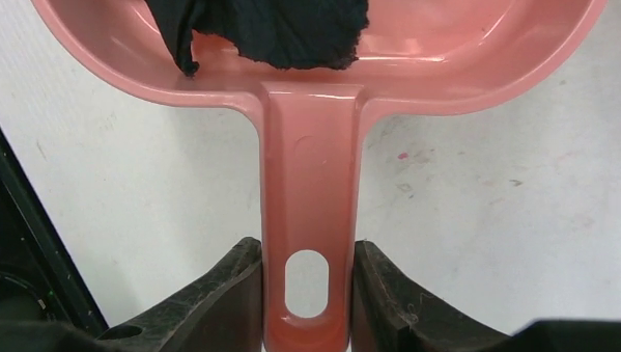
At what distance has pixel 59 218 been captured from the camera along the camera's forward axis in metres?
0.27

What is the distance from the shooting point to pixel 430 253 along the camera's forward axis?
11.37 inches

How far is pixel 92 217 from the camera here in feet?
0.90

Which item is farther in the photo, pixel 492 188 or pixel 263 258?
pixel 492 188

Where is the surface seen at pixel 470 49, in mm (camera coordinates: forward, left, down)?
(133, -47, -37)

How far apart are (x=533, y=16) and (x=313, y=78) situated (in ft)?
0.20

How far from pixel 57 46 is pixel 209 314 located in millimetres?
224

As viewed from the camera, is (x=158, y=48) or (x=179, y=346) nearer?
(x=179, y=346)

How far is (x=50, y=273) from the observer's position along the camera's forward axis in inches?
10.94

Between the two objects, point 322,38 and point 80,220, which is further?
point 80,220

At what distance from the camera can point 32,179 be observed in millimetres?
266

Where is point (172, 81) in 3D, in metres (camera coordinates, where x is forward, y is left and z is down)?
(0.118, 0.036, -0.024)

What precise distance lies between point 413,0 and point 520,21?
31 millimetres

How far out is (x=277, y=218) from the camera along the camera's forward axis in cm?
12.3

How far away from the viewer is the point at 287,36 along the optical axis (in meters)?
0.11

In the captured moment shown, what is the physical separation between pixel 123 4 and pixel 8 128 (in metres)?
0.18

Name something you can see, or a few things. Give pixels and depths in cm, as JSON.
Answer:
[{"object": "pink dustpan", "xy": [502, 42], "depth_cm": 12.9}]

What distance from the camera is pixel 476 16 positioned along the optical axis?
0.13 metres
